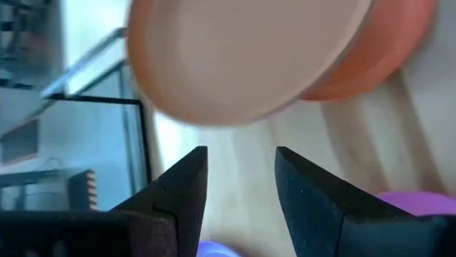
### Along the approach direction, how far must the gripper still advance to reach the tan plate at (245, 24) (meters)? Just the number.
0.106

